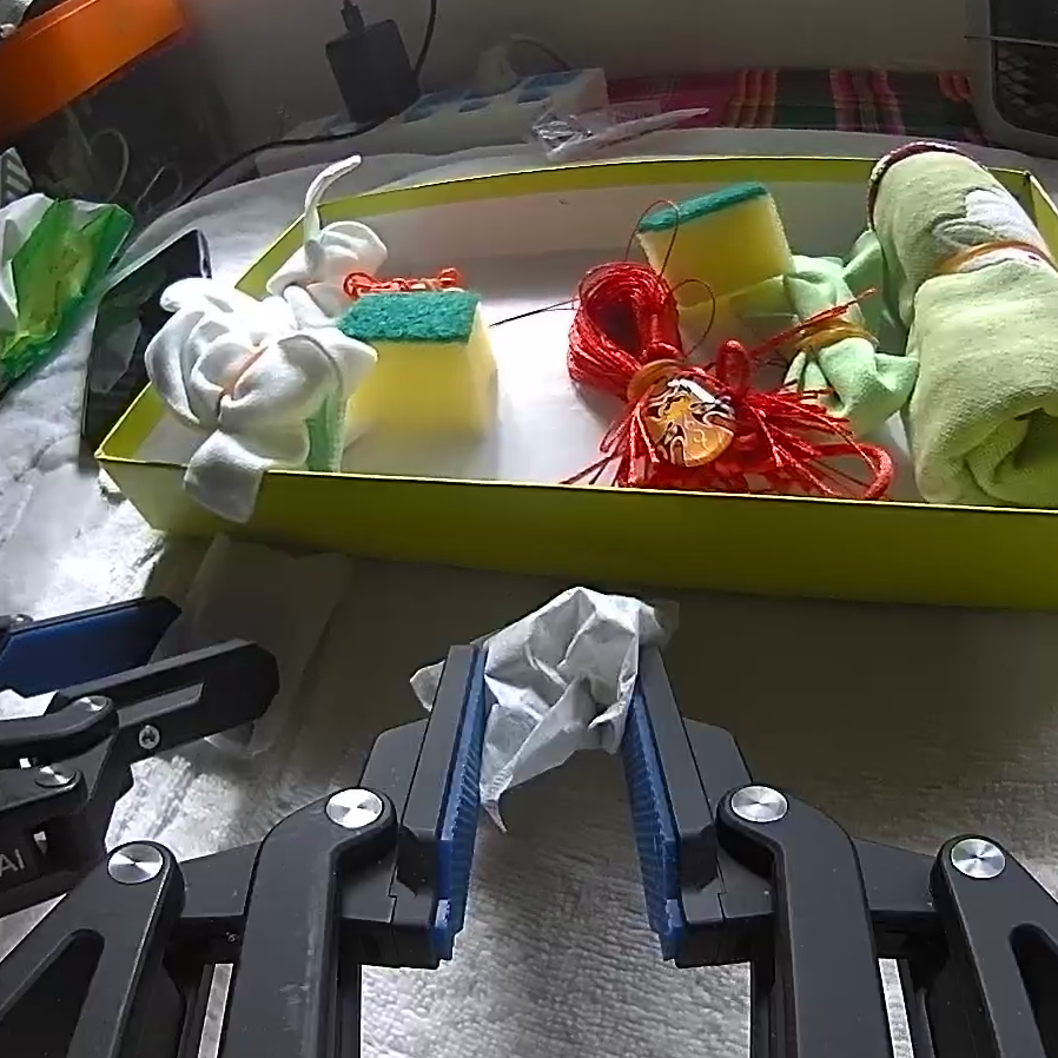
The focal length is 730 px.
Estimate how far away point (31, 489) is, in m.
0.262
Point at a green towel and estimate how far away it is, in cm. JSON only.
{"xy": [1018, 404], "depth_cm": 11.6}
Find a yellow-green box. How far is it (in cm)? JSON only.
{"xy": [606, 537], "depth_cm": 14.4}
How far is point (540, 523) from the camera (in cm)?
14.7
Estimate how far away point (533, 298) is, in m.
0.242
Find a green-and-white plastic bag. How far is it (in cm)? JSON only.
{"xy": [50, 250], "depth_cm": 37.3}
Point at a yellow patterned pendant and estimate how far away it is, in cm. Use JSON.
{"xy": [683, 415], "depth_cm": 16.7}
